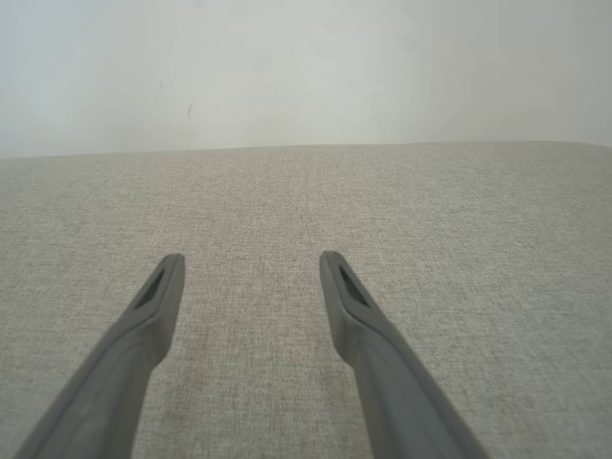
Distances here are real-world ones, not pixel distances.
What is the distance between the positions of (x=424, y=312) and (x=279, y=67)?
38.2 centimetres

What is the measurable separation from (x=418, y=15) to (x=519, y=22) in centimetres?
11.8

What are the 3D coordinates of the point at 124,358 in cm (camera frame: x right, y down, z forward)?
(-4.0, 2.8, 6.7)

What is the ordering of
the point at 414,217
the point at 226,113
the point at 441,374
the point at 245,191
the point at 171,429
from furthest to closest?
the point at 226,113, the point at 245,191, the point at 414,217, the point at 441,374, the point at 171,429

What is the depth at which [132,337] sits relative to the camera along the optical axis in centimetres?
7.2

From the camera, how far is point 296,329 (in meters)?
0.137

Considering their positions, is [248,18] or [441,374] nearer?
[441,374]

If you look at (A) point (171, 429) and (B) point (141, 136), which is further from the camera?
(B) point (141, 136)

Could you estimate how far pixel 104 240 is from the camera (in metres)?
0.180

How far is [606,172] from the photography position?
287mm

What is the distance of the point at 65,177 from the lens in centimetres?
25.7

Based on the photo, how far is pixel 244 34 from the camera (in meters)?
0.412

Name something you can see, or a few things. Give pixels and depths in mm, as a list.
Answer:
- wall [237, 48]: 418 mm

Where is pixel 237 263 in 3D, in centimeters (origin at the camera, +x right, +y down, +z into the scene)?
(-3.5, 1.7, 16.8)

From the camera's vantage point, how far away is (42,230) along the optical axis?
0.187m

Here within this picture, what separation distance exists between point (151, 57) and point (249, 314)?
1.346 feet

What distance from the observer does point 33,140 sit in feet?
1.498

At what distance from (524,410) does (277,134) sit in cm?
42.4
